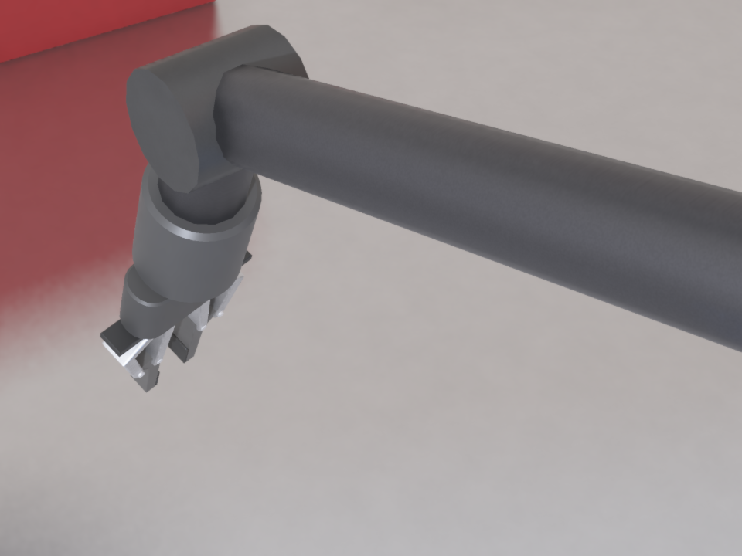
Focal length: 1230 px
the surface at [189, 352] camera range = 0.82 m
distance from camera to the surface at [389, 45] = 2.72 m
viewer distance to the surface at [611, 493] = 1.78 m
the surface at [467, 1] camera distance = 2.88 m
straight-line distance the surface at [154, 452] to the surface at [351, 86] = 1.05 m
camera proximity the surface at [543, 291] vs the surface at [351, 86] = the surface at [543, 291]
